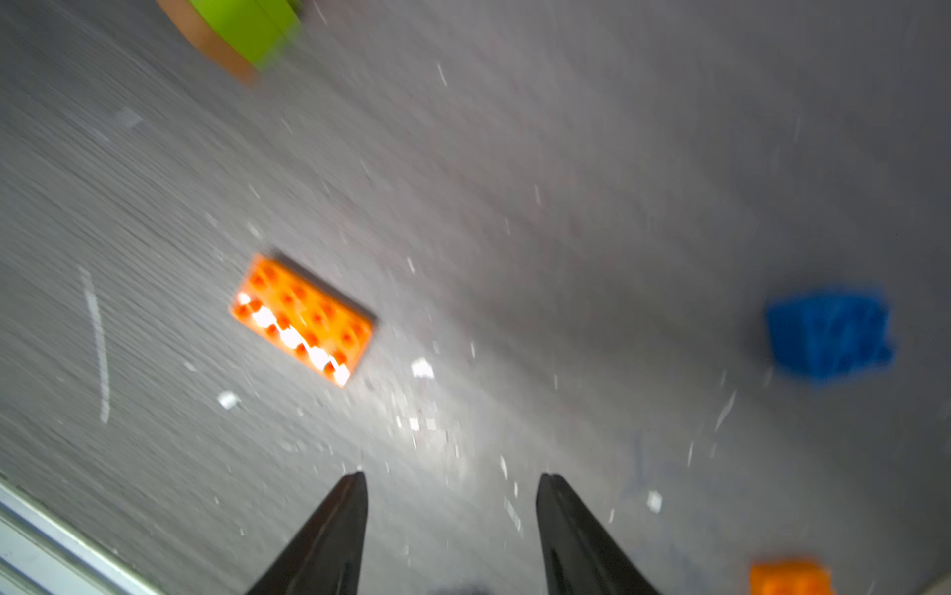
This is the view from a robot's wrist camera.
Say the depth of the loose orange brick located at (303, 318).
Approximately 160 mm
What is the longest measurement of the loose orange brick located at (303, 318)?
Approximately 67 mm
